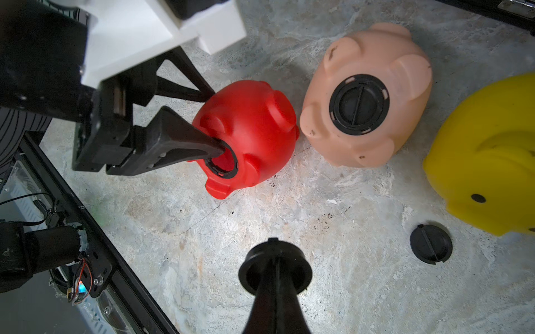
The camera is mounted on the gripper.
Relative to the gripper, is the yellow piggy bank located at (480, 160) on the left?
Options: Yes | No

No

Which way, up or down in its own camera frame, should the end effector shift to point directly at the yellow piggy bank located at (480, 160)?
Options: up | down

up

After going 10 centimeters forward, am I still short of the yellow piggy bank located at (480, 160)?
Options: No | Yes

No

